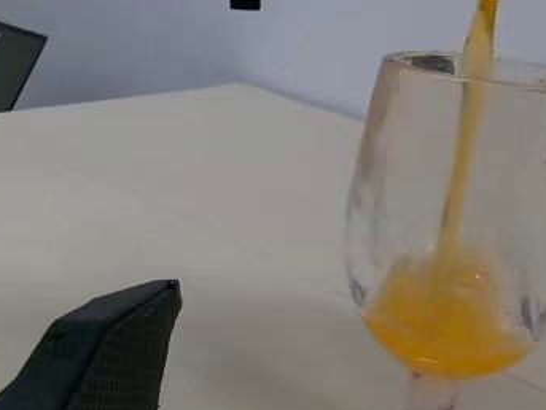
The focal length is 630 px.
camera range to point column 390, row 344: 0.192 m
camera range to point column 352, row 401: 0.301 m
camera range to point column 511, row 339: 0.177 m
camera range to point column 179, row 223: 0.488 m
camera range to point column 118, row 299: 0.091 m
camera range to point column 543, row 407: 0.301 m
